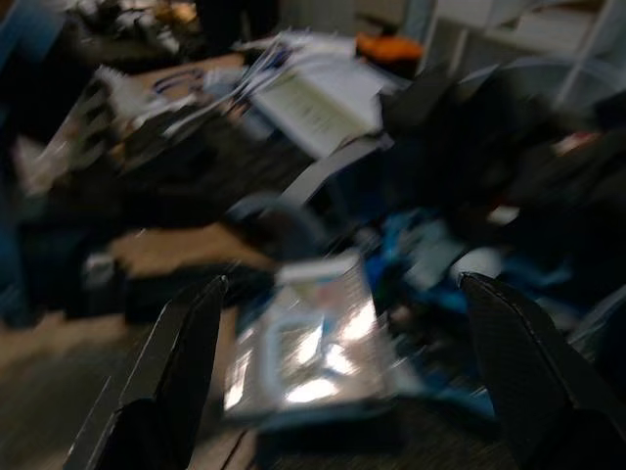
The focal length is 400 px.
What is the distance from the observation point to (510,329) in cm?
8.2

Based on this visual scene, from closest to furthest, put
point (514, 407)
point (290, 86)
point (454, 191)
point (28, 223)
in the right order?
point (514, 407)
point (28, 223)
point (454, 191)
point (290, 86)

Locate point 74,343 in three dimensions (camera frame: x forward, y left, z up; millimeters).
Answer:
(224, 136, -63)

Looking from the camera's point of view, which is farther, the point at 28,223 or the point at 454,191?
the point at 454,191

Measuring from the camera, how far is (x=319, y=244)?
0.23 m

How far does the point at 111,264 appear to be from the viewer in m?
0.17

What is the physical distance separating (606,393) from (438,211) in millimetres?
170

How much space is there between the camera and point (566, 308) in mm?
192

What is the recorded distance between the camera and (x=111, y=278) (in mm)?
172

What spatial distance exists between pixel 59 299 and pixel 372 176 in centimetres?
17.4

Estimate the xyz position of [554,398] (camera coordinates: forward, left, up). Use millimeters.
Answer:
(67, -40, -28)

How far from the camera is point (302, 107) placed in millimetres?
335

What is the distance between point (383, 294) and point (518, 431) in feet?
0.44

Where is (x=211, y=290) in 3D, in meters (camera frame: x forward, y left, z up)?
(0.095, 0.025, -0.014)

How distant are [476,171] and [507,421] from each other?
0.511ft

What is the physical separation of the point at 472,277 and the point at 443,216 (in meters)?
0.13

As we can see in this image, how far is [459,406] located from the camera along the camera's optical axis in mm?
177

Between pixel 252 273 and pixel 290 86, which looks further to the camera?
pixel 290 86

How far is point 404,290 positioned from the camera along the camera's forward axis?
21.1 centimetres

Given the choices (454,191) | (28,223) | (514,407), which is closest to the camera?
(514,407)

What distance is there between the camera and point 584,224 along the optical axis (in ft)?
0.60

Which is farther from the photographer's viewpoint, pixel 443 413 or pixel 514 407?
pixel 443 413

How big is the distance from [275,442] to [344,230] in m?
0.12
